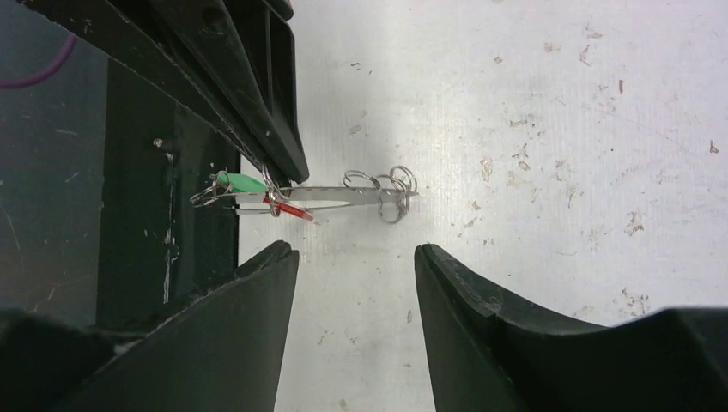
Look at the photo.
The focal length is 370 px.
distance the surface at (546, 301) and the surface at (92, 202)
I need it in centimetres. 43.1 cm
Can you tell how far the surface at (92, 202) is from the camera in centimetres? 35.9 cm
Tell me the distance between the surface at (612, 288) and the surface at (482, 116). I need it in centimetres. 18.6 cm
